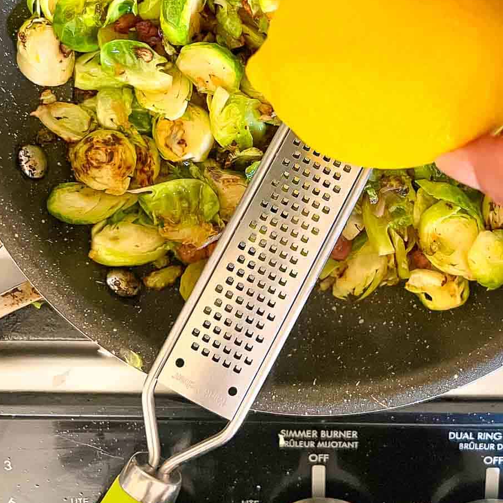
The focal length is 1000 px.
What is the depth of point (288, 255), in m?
0.36
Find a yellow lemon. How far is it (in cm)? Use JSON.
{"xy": [402, 58], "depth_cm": 29.3}
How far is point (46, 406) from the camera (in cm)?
38.2
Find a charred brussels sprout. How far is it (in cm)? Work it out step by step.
Pixel: (43, 54)
Edges: (25, 21), (61, 85)
Apparent size = sqrt((61 - 25)^2 + (85 - 21)^2) = 73 px
True size ≈ 2.9 cm
Depth = focal length * true size / apparent size = 1000 * 2.9 / 73 = 39.7 cm
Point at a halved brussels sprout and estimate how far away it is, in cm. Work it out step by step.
Pixel: (85, 204)
Edges: (46, 202), (135, 204)
Apparent size = sqrt((135 - 46)^2 + (204 - 202)^2) = 89 px
True size ≈ 3.5 cm
Depth = focal length * true size / apparent size = 1000 * 3.5 / 89 = 39.3 cm
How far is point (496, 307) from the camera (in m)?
0.40
